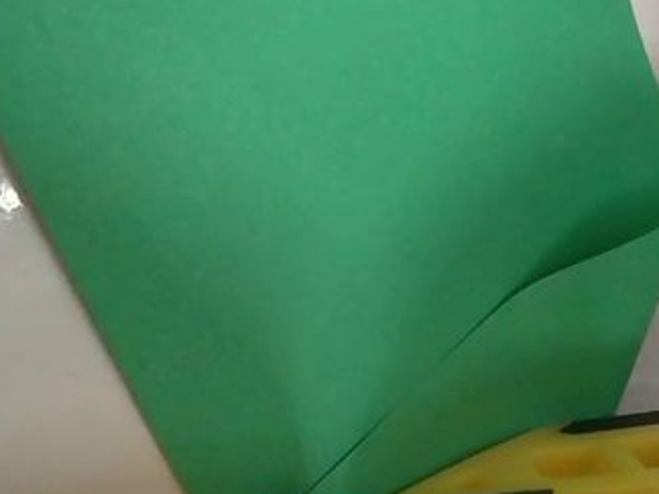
Input: Estimate the distance from the camera to the paper at column 304, row 127. In cm, please.
Output: The depth is 8.7 cm.
Input: Checking: how far is pixel column 86, row 244 from my camera right now? In cm, please.
Output: Roughly 7.3 cm.
Input: Between pixel column 29, row 434 and pixel column 513, row 464, which is further from where the shot was taken?
Output: That's pixel column 513, row 464.
Input: Tell me the distance from the viewpoint to pixel column 98, row 340. In cm, please.
Output: That's 7.5 cm.
Input: Which is further off, pixel column 41, row 76 or pixel column 409, row 415?
Output: That would be pixel column 409, row 415.
Input: Please tell me the depth of pixel column 322, row 112 as seen from the camera. In cm, please.
Output: The depth is 8.9 cm.
